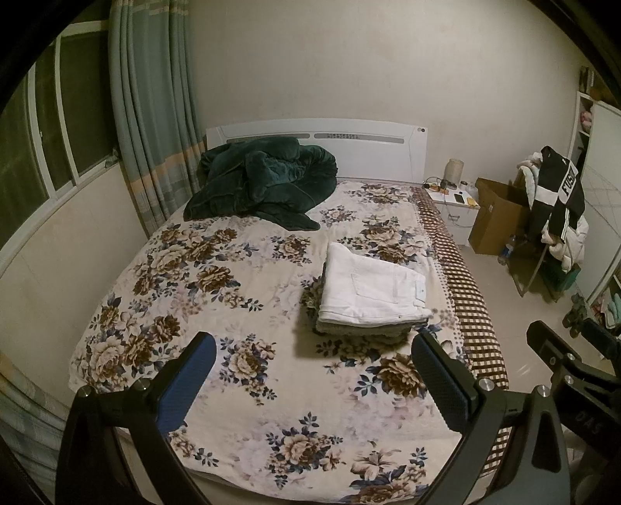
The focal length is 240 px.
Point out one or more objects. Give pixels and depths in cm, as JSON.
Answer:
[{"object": "cardboard box", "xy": [496, 218], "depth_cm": 137.0}, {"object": "nightstand", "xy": [454, 205], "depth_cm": 142.8}, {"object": "flowered bed", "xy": [217, 279], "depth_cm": 88.7}, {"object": "white headboard", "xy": [368, 151], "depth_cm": 153.3}, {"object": "crumpled dark green blanket", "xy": [263, 178], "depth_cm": 117.0}]

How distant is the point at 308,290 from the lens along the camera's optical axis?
2.738ft

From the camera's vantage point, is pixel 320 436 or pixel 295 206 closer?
pixel 320 436

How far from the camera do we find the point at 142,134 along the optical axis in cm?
101.9

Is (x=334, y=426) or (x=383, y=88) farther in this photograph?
(x=383, y=88)

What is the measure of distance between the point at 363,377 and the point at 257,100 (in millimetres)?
1795

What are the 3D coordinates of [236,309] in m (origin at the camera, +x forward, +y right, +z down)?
(0.780, -0.244, 0.168)

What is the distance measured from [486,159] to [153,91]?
247.4 cm

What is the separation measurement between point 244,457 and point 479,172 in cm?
225.6

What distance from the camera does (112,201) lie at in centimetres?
101.7

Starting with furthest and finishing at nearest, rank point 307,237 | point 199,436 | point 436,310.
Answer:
point 307,237 > point 436,310 > point 199,436

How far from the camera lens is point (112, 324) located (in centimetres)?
70.2

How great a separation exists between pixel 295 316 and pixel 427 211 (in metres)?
1.02

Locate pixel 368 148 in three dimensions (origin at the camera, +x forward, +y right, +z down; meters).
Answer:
(1.520, 0.423, -0.788)

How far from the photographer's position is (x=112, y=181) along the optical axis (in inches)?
38.83

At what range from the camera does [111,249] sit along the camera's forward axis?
1.07 metres

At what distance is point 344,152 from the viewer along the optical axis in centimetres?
156.7

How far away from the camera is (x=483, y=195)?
148.1cm
